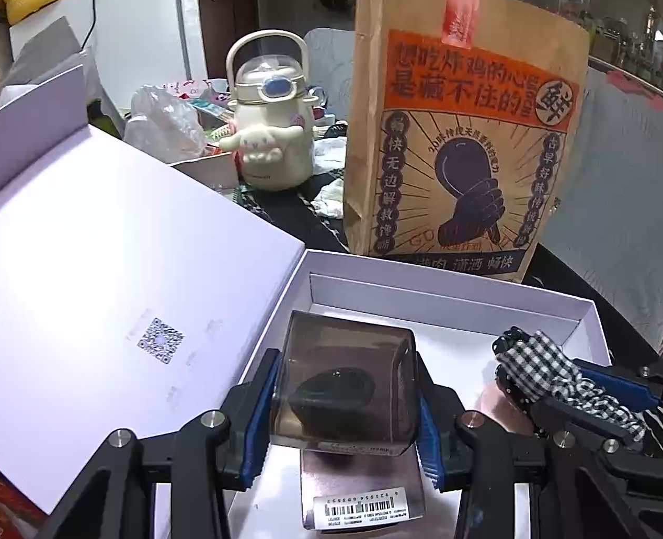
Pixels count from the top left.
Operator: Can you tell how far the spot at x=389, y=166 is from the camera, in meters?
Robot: Along the camera's viewing axis, the spot at x=389, y=166 is 0.180 m out.
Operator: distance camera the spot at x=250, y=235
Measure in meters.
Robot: From where the picture was taken, the spot at x=250, y=235 is about 0.205 m away.
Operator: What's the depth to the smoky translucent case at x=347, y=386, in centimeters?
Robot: In camera coordinates, the smoky translucent case at x=347, y=386 has a depth of 8.9 cm.
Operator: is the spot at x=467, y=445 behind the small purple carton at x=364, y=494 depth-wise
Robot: No
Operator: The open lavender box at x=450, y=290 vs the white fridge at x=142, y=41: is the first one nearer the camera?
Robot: Yes
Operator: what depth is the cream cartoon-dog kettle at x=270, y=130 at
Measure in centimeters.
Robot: The cream cartoon-dog kettle at x=270, y=130 lies at roughly 31.2 cm from the camera.
